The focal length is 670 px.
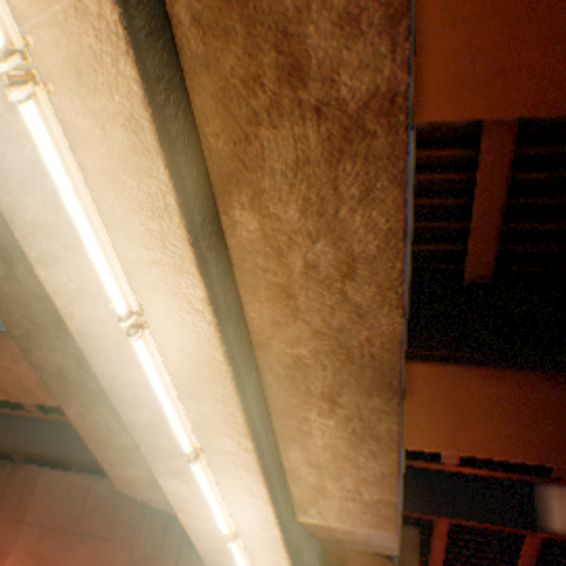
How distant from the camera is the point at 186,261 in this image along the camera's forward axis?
4.99m

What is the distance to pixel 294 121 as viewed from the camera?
15.3 feet

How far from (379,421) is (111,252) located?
3.87m

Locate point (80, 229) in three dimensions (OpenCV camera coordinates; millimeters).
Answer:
(-1494, -387, 4691)

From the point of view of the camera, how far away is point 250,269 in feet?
19.4

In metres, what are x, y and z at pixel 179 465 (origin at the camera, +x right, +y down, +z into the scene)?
(-1.28, 2.21, 7.92)

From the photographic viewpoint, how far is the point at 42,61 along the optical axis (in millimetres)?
3784

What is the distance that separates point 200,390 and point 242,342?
62cm

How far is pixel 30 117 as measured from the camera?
395 cm

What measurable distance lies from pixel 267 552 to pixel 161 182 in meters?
7.06

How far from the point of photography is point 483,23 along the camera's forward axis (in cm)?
493

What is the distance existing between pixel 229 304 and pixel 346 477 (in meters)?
3.86

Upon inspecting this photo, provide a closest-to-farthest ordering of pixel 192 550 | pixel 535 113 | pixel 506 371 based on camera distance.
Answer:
pixel 535 113, pixel 506 371, pixel 192 550

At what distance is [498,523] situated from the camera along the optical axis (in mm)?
14513

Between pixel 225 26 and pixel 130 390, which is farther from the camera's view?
pixel 130 390

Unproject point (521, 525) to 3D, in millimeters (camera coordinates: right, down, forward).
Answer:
(4620, 4911, 14451)

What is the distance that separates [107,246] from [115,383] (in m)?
2.20

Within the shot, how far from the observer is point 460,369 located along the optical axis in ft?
26.3

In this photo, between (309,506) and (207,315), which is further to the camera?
(309,506)

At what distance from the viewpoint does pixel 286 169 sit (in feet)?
16.4

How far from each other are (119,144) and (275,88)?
110cm

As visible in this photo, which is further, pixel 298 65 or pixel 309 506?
pixel 309 506

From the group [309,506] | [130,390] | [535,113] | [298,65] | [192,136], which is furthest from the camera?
[309,506]
